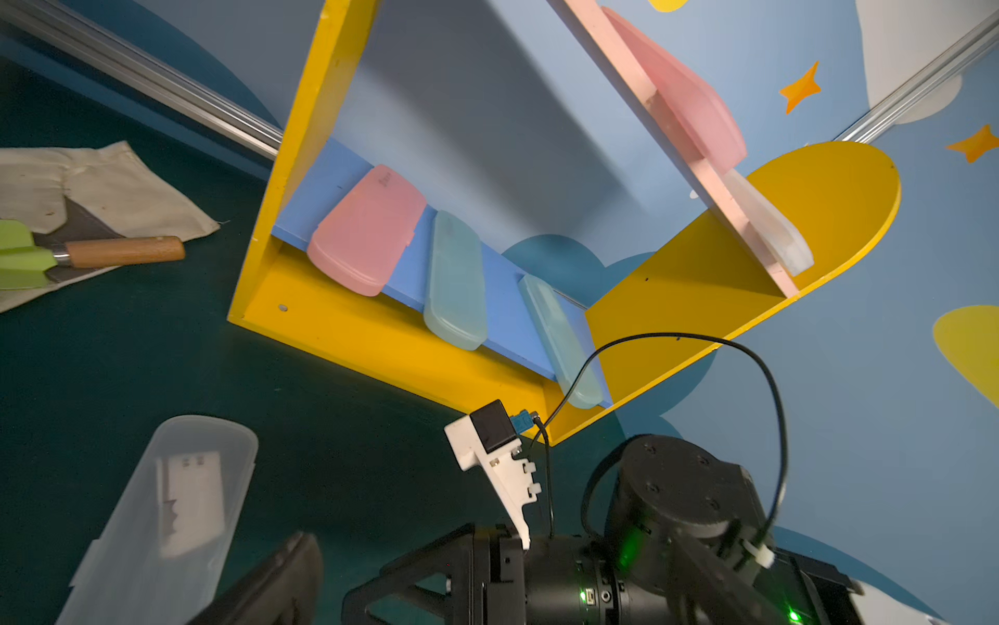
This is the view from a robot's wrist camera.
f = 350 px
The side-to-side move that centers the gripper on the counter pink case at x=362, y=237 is 5 in left.
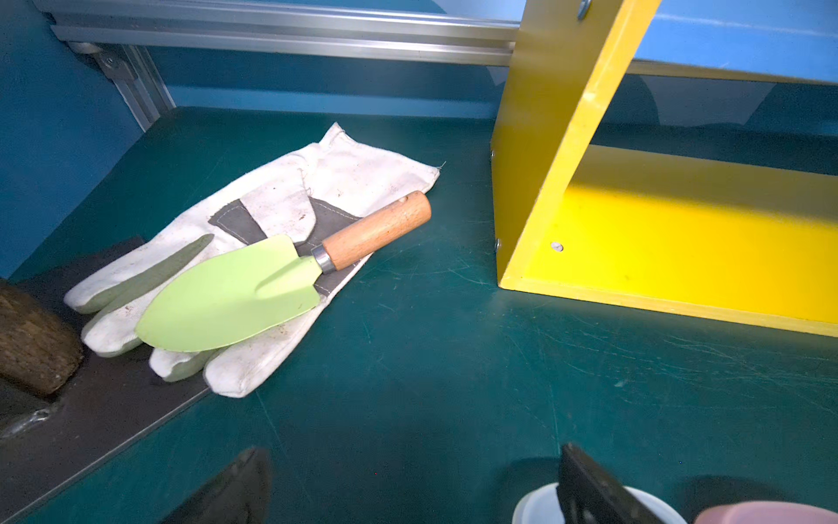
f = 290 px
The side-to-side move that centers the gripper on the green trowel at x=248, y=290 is 4 in left.
